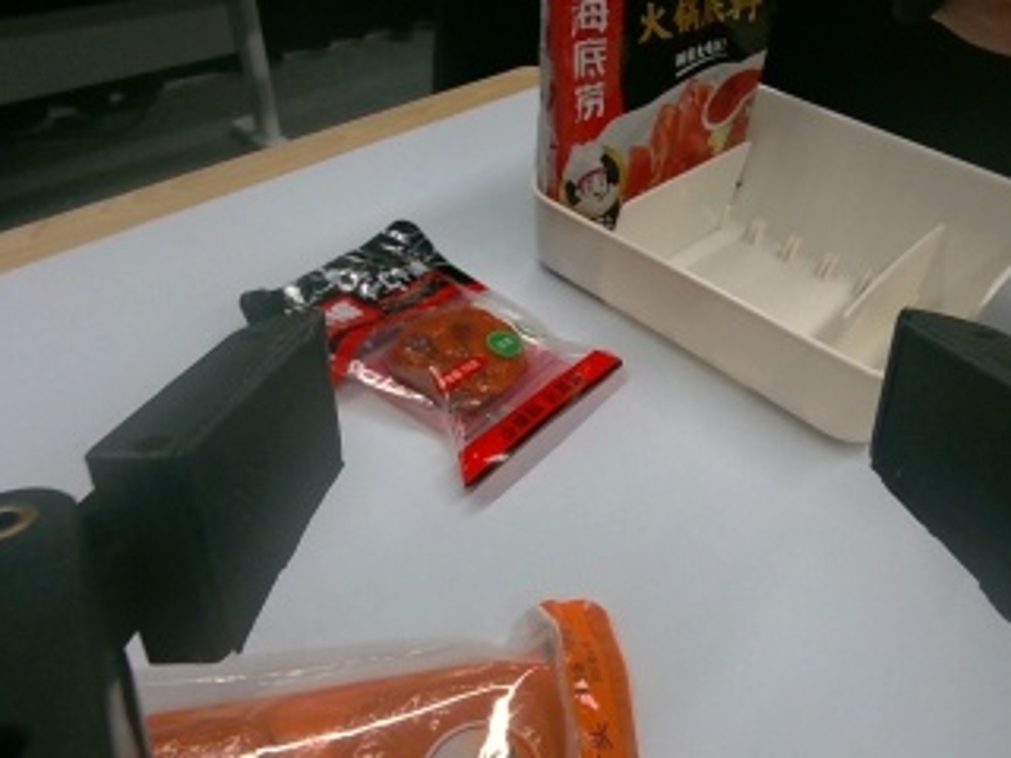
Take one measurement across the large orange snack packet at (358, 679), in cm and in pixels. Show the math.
Physical size: about 13.3 cm
Opposite edges: (210, 679), (623, 679)
Size in pixels = 623 - 210 = 413 px
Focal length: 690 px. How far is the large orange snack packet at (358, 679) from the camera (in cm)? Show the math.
Distance from the camera = focal length * physical size / size in pixels = 690 * 13.3 / 413 = 22.2 cm
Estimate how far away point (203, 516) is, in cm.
6.7
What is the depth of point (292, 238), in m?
0.400
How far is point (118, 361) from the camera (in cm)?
31.6
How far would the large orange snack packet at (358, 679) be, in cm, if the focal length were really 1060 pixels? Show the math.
Distance from the camera = focal length * physical size / size in pixels = 1060 * 13.3 / 413 = 34.1 cm
